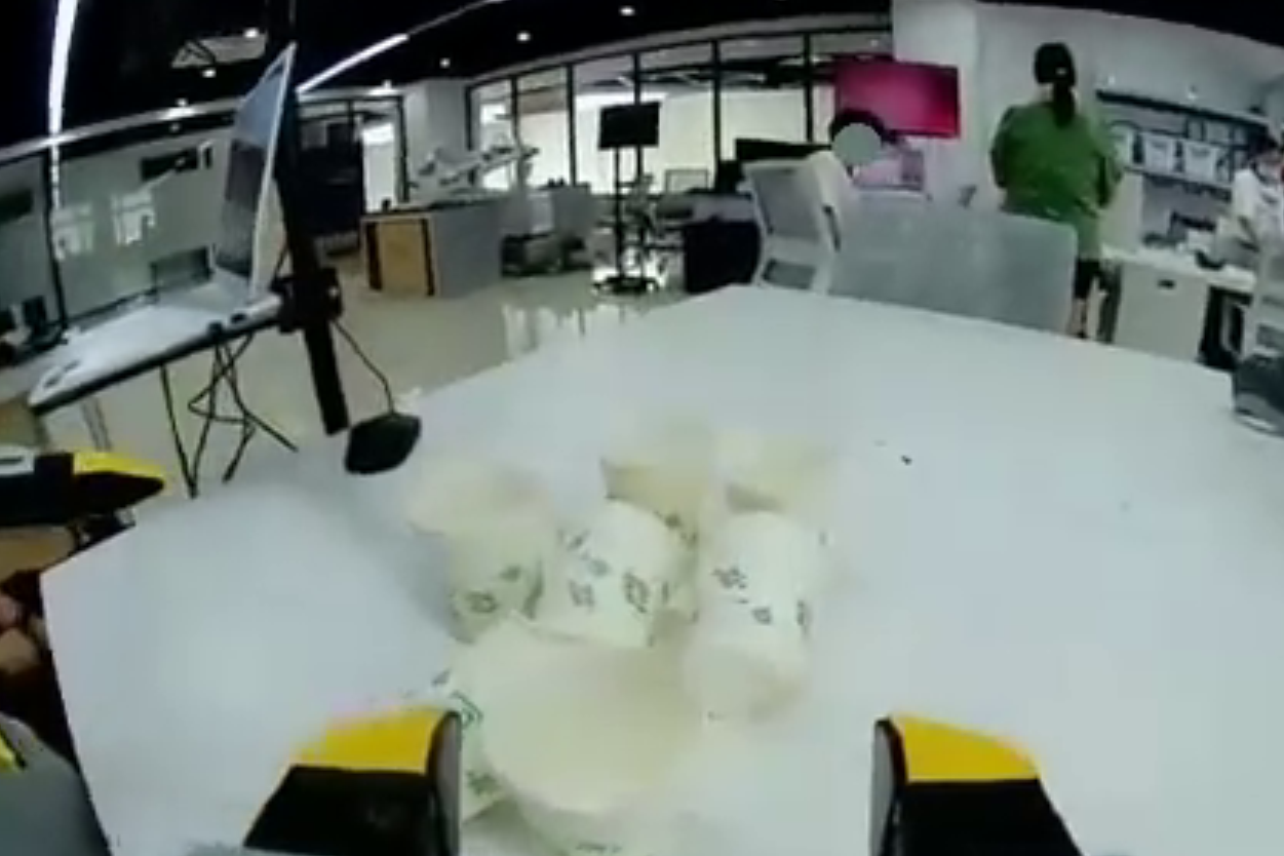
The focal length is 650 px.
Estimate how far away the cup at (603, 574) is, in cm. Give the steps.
Real size ≈ 5.9 cm
Endpoints: (561, 553), (666, 605)
Size in pixels = √((666 - 561)² + (605 - 553)²) = 117 px
Distance = focal length · real size / size in pixels = 650 · 5.9 / 117 = 32.8 cm
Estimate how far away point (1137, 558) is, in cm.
37.6
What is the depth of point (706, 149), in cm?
557.2
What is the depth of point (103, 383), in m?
0.414
